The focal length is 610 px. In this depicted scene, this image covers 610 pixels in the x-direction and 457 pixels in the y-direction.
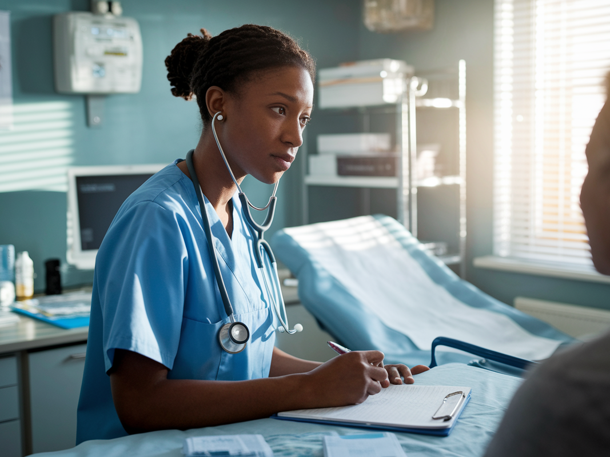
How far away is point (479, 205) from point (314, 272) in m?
1.18

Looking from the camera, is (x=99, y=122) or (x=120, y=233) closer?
(x=120, y=233)

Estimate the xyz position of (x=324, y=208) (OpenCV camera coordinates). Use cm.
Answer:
(11, -11, 342)

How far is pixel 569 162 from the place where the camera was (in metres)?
2.73

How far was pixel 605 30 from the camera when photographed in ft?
8.45

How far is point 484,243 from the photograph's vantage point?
3.06 metres

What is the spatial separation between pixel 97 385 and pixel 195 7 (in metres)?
2.22

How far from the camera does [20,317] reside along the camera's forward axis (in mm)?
2123

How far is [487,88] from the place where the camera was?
2.95 metres

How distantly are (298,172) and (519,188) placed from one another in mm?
1136

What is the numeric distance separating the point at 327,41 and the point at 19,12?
62.9 inches

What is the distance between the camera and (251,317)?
1.16 meters

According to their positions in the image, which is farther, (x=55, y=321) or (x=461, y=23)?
(x=461, y=23)

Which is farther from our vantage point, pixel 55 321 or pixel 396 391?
pixel 55 321

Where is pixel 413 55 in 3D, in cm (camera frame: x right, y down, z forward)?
(58, -93, 328)

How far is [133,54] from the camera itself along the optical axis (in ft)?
8.44

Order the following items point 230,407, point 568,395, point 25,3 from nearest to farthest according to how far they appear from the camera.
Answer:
point 568,395
point 230,407
point 25,3

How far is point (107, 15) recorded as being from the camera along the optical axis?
2.49 metres

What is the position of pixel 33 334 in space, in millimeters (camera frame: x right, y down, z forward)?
(-851, 332, 1888)

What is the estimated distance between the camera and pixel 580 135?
8.75 feet

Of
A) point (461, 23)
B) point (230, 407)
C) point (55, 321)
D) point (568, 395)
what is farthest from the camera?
point (461, 23)

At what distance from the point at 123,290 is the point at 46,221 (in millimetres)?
1740

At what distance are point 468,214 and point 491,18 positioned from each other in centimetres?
95
